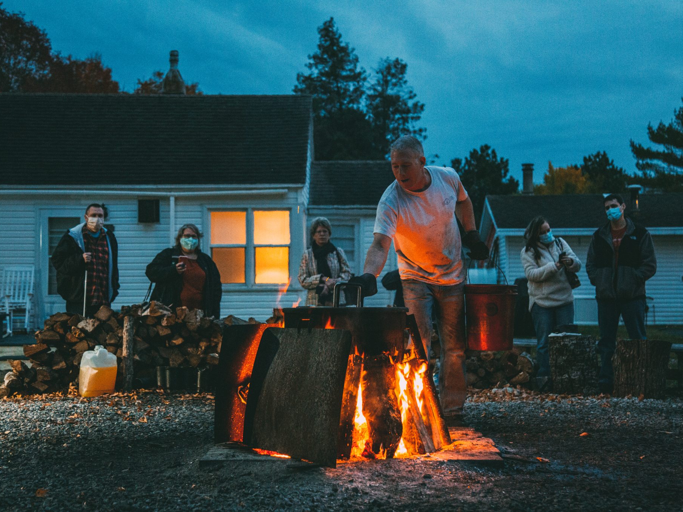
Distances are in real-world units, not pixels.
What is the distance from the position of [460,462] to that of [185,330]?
426 centimetres

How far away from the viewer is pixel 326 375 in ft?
11.0

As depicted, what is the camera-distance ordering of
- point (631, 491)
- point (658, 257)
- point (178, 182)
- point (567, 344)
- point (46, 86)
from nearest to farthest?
point (631, 491) → point (567, 344) → point (178, 182) → point (658, 257) → point (46, 86)

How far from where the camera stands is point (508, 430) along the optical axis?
15.5 ft

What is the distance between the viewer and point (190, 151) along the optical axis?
14091mm

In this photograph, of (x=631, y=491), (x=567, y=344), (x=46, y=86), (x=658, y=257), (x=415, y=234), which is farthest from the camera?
(x=46, y=86)

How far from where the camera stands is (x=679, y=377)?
6.70 m

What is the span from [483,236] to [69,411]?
2329 centimetres

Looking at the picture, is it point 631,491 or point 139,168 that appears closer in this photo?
point 631,491

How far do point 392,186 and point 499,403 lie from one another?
2806 mm

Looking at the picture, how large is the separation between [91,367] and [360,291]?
395 centimetres

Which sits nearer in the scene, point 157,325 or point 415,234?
point 415,234

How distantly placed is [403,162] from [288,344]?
1324 millimetres

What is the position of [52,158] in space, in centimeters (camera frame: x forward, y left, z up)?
(1355, 590, 199)

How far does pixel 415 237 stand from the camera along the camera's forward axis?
4.24 metres

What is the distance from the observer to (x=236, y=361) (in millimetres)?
3924

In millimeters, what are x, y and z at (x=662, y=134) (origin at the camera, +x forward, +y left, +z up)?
(40203, -19491, 7383)

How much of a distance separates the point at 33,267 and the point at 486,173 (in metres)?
31.0

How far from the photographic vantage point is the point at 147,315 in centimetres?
700

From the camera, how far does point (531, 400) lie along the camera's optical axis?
619cm

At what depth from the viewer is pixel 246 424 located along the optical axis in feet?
12.1

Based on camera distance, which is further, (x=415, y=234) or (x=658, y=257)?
(x=658, y=257)

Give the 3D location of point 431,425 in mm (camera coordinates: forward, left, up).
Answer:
(3861, -523, -985)
